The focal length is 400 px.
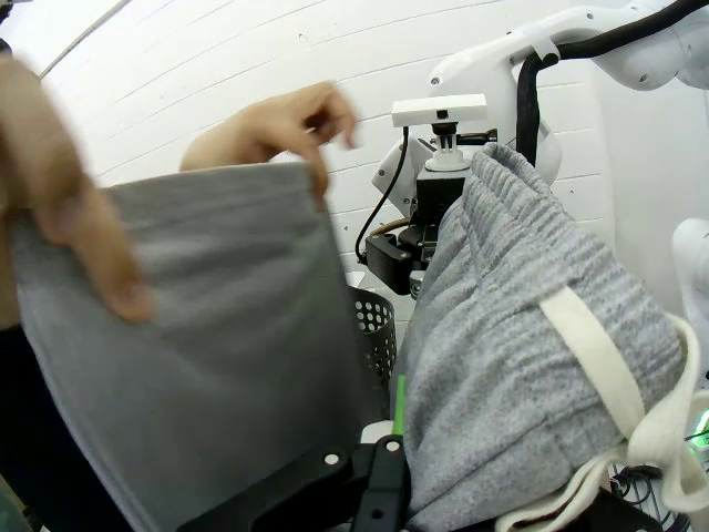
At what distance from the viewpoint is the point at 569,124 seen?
1395 millimetres

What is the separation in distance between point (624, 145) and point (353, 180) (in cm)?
116.1

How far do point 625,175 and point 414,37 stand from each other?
1.041 meters

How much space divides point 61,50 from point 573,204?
3.021m

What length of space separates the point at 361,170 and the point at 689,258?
1.365 m

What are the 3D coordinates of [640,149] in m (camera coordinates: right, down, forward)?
(1.158, -0.496, 1.270)

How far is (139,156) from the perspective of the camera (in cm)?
190.9

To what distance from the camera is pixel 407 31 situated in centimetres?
146.2

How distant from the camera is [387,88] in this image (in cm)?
155.6

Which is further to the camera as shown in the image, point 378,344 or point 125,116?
point 125,116

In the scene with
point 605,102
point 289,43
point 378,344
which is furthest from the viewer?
point 289,43

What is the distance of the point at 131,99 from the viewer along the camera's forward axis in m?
1.804

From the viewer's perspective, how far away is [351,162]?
1.677 metres

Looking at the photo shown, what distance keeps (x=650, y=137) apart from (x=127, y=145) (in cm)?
254.3

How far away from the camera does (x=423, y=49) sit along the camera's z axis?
1.471 meters

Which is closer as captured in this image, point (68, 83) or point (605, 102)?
point (605, 102)

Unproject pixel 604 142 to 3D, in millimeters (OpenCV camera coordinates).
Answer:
(1019, -527, 1350)

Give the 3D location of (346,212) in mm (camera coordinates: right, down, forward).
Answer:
(-34, -261, 1741)

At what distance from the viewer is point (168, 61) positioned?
169.3cm

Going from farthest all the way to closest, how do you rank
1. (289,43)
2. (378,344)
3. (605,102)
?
(289,43)
(605,102)
(378,344)

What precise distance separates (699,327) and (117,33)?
263.0cm

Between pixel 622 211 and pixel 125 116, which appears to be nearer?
pixel 622 211

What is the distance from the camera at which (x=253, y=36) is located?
1.587 metres
